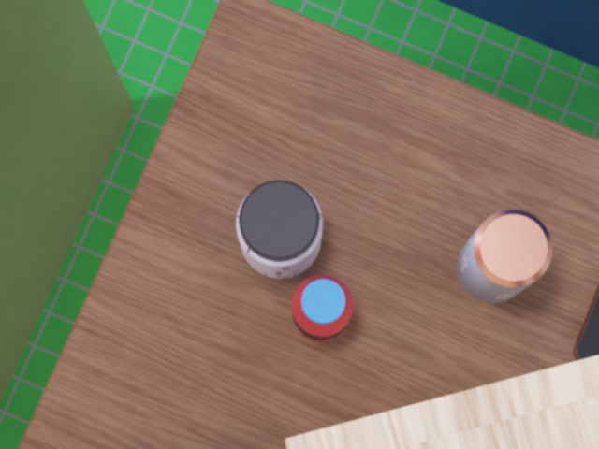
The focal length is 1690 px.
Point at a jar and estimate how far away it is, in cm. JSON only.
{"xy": [280, 228], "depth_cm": 115.7}
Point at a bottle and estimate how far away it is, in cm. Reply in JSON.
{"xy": [322, 308], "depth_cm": 115.9}
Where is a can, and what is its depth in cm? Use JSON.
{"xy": [504, 256], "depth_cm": 113.3}
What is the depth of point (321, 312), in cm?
115.8
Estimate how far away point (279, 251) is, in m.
1.155
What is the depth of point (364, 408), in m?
1.253
